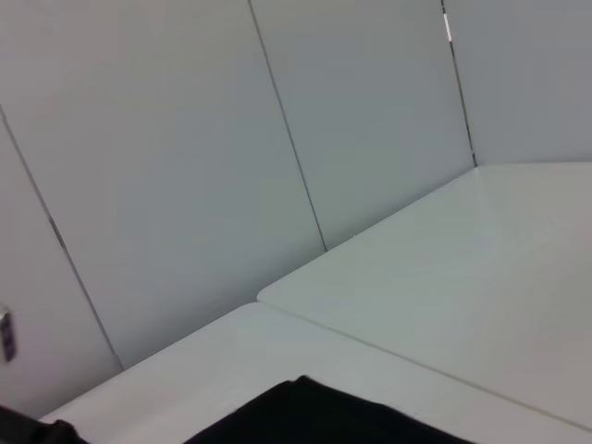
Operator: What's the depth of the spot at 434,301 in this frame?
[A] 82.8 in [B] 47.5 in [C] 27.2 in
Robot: [C]
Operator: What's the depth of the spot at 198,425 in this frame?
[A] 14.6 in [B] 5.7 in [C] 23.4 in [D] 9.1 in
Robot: [C]
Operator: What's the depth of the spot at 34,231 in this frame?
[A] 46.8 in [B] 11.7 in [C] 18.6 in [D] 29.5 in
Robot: [D]
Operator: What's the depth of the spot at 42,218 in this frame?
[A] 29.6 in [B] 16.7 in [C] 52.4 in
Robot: [A]
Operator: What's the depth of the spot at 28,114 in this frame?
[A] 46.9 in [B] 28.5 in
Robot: [B]
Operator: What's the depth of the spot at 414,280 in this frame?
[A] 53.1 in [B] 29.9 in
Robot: [B]
